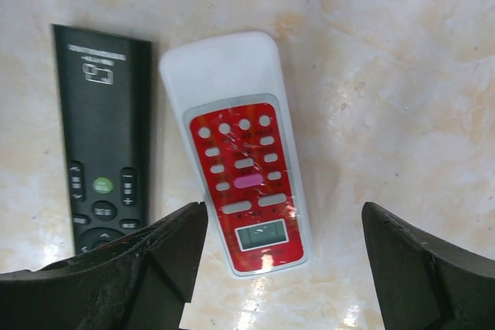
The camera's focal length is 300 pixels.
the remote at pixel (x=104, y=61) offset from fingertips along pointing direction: 37 mm
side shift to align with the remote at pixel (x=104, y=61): 76 mm to the left
